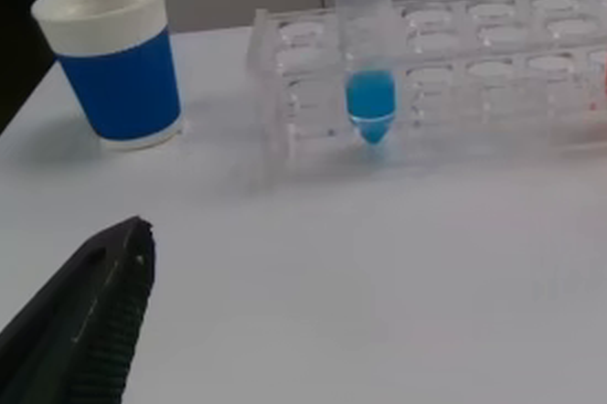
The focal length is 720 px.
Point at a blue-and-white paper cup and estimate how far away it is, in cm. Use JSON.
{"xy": [109, 78], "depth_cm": 42.6}
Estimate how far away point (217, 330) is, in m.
0.33
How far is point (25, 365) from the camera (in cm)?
8.4
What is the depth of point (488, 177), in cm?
39.9
